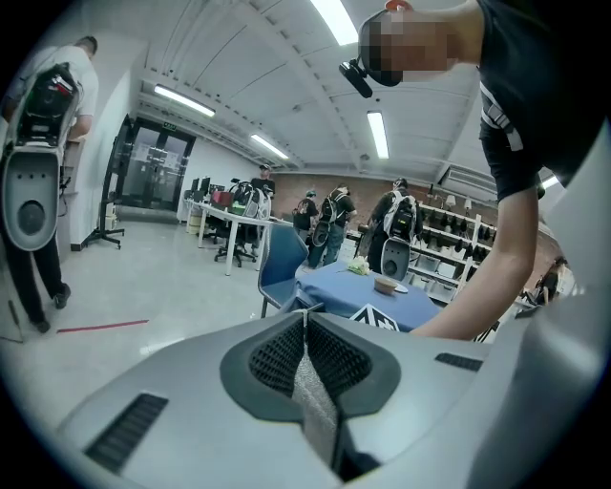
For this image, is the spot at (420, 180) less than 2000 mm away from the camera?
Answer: Nope.
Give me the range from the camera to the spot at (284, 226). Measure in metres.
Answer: Roughly 1.009 m.
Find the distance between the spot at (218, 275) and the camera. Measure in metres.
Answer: Roughly 1.647 m.
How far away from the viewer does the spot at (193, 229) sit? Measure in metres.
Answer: Roughly 2.955 m.
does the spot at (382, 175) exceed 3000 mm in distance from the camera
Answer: Yep.
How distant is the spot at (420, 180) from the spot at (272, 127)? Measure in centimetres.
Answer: Roughly 409.6 cm.
